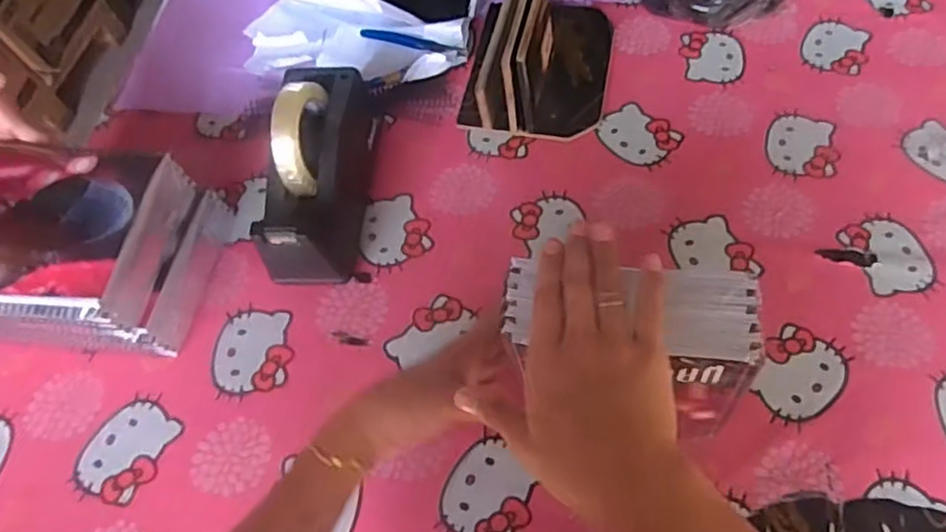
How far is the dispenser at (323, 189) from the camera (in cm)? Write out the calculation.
Edges: (333, 68), (299, 284)
True size ≈ 21.1 cm
Size in the image = √((333 − 299)² + (284 − 68)²) = 219 px
Focal length ≈ 670 px
Depth = focal length × true size ÷ size in the image = 670 × 21.1 ÷ 219 = 64.6 cm
